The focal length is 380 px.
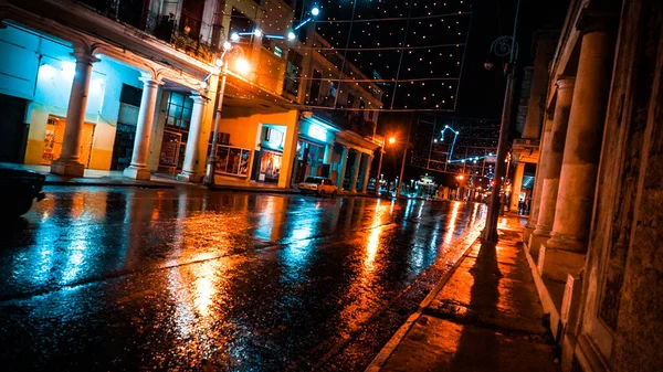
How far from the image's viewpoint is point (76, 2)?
14.9m

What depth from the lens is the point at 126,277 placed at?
198 inches

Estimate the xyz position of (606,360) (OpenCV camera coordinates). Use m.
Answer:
(2.02, 1.29, 2.80)

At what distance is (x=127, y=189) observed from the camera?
607 inches

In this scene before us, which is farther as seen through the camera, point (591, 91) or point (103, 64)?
point (103, 64)

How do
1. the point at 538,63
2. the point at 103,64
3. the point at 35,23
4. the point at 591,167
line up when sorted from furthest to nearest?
1. the point at 538,63
2. the point at 103,64
3. the point at 35,23
4. the point at 591,167

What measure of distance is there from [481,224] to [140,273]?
20.6 meters

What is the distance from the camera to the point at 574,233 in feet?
21.7

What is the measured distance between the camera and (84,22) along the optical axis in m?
15.7

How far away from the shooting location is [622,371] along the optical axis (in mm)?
2443

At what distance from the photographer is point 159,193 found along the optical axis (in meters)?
15.5

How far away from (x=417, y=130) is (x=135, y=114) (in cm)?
3787

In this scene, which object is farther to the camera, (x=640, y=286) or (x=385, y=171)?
(x=385, y=171)

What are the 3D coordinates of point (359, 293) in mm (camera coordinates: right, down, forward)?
(438, 1666, 5906)

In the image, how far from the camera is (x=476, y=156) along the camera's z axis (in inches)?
1631

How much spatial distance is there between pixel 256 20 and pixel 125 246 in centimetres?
2216

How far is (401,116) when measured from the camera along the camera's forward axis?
184ft

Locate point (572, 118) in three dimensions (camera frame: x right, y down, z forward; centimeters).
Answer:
(442, -124, 696)

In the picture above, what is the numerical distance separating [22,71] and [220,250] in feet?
51.1

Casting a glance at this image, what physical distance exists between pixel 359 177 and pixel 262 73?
2594 centimetres

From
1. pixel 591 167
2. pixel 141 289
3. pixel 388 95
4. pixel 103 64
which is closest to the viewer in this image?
pixel 141 289

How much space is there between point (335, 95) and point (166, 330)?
3430 centimetres

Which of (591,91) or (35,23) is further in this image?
(35,23)
